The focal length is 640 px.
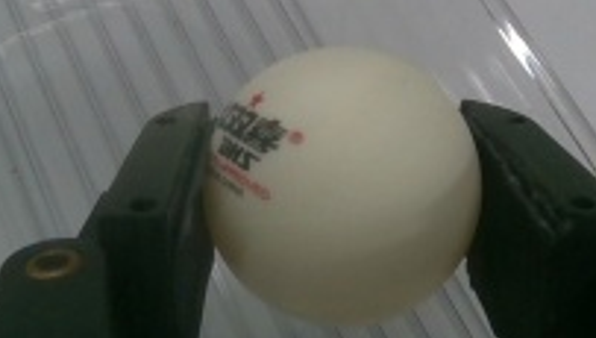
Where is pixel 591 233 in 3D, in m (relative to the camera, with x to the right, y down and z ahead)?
(0.033, 0.007, 0.073)

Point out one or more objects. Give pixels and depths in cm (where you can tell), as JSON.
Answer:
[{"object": "clear plastic bin", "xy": [77, 4]}, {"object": "white table tennis ball", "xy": [342, 183], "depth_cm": 8.1}]

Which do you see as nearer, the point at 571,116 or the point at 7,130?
the point at 7,130

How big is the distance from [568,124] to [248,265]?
0.139 meters

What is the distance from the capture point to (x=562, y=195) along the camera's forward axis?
77 mm

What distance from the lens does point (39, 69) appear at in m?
0.170

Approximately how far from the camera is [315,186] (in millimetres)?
82

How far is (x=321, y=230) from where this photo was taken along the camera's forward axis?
8.2 cm

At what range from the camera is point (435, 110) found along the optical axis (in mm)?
89

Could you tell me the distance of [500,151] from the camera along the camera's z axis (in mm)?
89

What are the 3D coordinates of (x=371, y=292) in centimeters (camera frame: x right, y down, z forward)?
(0.9, 1.6, 8.5)

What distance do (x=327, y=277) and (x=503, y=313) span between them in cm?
2.4

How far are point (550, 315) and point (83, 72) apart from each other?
0.137m

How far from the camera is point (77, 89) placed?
170 mm

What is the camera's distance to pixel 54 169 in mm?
163

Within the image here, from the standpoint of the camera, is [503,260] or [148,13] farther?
[148,13]

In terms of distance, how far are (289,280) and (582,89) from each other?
14.8cm

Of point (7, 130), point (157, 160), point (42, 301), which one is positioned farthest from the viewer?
point (7, 130)
